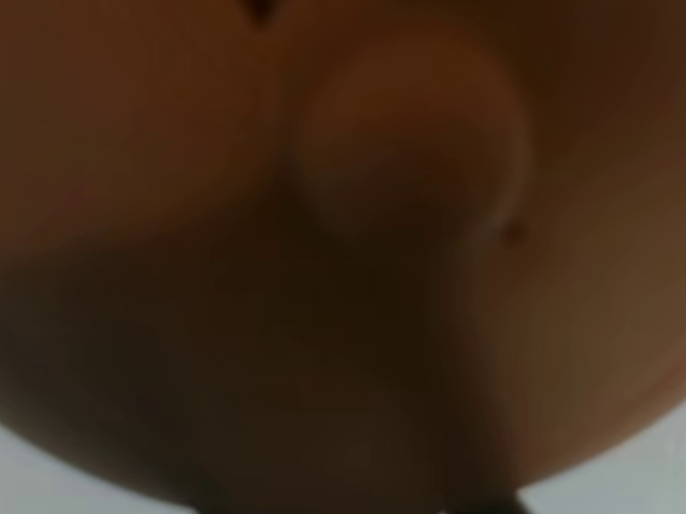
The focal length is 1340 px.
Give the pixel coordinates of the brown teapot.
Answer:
[323,82]

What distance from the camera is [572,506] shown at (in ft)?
0.577

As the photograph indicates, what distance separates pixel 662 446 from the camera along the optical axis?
0.173m

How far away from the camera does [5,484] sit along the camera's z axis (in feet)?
0.559

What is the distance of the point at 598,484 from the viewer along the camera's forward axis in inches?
6.88
